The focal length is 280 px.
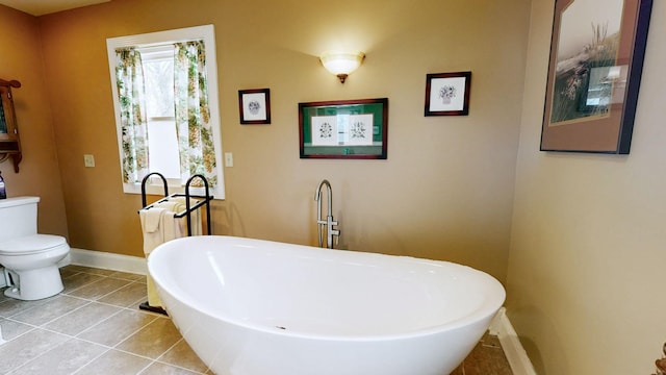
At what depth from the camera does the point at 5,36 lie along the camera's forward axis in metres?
2.47

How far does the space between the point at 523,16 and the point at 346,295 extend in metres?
1.96

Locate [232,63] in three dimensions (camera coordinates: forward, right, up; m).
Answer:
(2.22, -0.79, 0.97)

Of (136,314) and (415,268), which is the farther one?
(136,314)

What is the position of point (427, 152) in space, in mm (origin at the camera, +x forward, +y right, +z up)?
(1930, 639, 237)

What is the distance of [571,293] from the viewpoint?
1.14 m

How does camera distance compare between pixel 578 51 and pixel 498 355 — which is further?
pixel 498 355

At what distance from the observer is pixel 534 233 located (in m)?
1.52

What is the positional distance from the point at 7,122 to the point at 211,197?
6.28 feet

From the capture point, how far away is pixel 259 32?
83.7 inches

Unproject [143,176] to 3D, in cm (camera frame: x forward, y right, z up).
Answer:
(263, -176, 10)

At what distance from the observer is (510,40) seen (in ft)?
5.64

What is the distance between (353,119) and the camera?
6.64 ft

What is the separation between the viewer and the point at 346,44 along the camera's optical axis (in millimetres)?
1973

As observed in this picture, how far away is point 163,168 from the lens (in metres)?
2.62

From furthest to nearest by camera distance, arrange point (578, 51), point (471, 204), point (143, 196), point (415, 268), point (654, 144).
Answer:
point (143, 196), point (471, 204), point (415, 268), point (578, 51), point (654, 144)

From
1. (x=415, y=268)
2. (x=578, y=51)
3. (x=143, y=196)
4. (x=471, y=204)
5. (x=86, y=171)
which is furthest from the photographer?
(x=86, y=171)

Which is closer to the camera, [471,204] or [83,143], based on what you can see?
[471,204]

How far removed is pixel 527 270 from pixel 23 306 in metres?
3.64

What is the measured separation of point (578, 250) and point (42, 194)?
4.15m

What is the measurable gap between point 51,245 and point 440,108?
3.17 metres

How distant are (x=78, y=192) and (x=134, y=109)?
3.76 feet

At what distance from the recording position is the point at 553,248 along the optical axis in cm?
131
